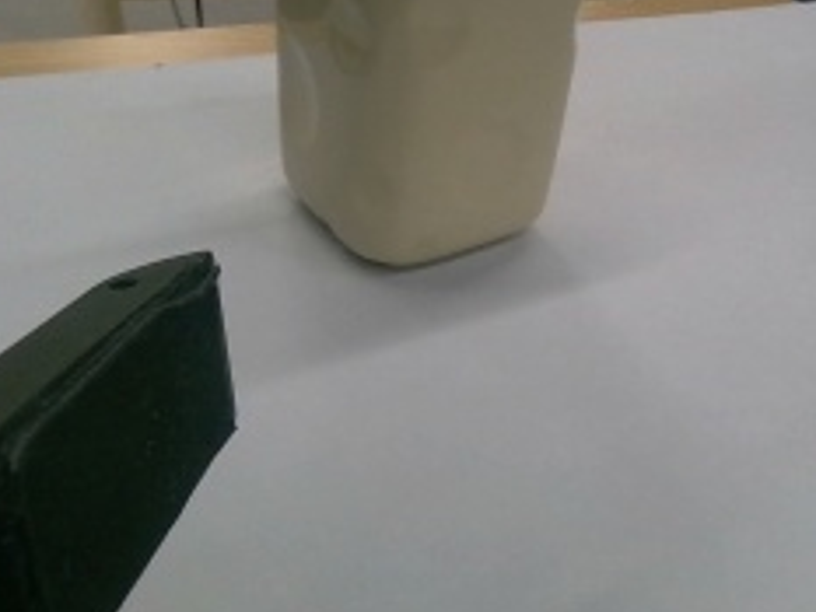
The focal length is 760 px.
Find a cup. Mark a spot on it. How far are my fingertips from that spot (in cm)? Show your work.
Where the fingertips would meet: pixel (593, 282), depth ~ 11.2 cm
Cup: pixel (425, 61), depth ~ 21.1 cm
Ahead = object depth - fingertip depth = 21.1 - 11.2 = 9.9 cm
Right of the fingertips ~ -3.8 cm
Down from the fingertips ~ -6.0 cm
Total distance = sqrt(ahead**2 + right**2 + down**2) = sqrt(9.9**2 + (-3.8)**2 + (-6.0)**2) = 12.2 cm
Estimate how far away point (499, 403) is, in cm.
21.9
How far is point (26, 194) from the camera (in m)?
0.27
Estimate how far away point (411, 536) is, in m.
0.18
